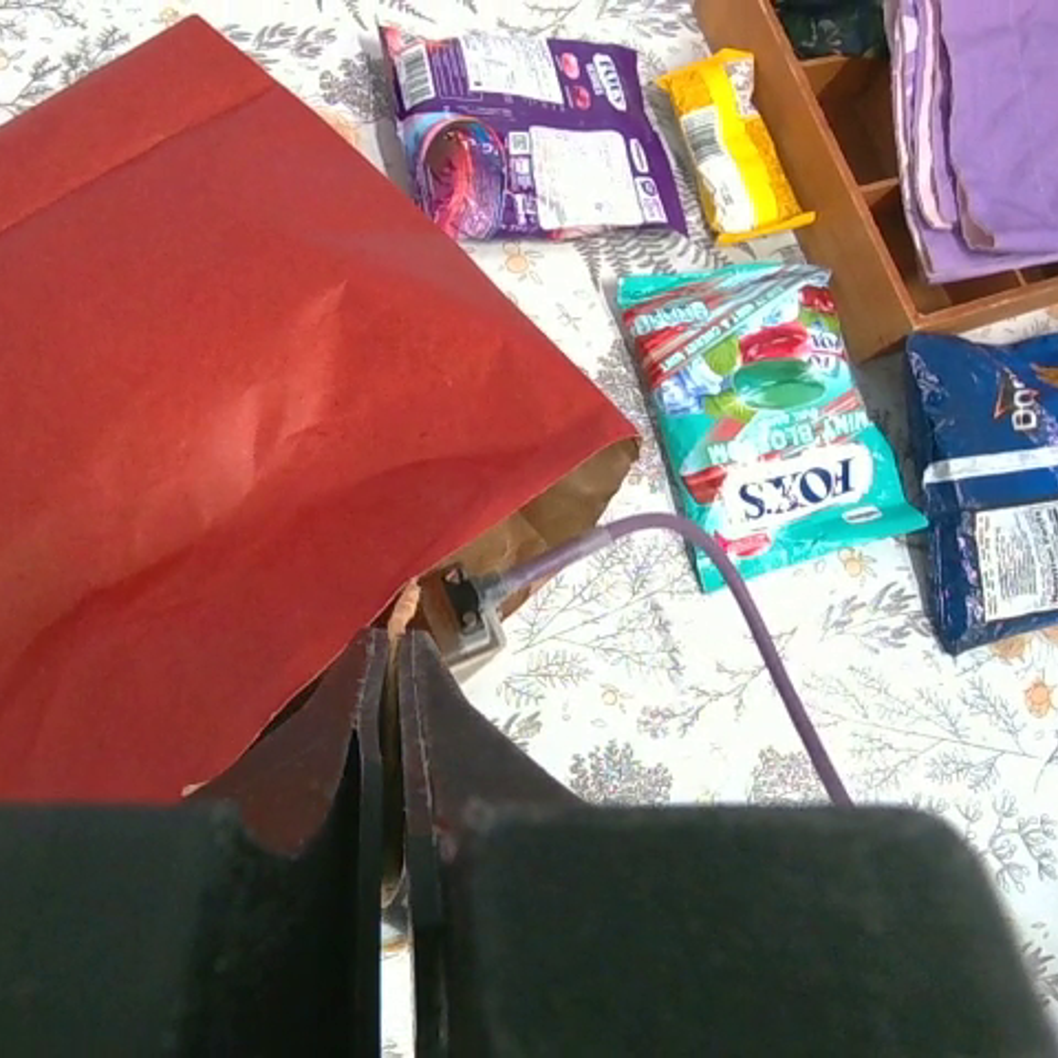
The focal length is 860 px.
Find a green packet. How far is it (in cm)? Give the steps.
Location: (785, 468)
Endpoints: (725, 269), (817, 554)
Size in the image = √((817 - 725)² + (554 - 269)²) = 299 px
Actual size ≈ 17.0 cm
Distance = focal length · actual size / size in the image = 860 · 17.0 / 299 = 48.9 cm
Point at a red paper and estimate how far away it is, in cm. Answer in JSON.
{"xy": [100, 424], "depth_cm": 24.7}
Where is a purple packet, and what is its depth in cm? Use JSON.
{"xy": [530, 137], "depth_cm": 47.3}
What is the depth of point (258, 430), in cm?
25.1
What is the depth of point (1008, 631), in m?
0.480
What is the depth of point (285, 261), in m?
0.265
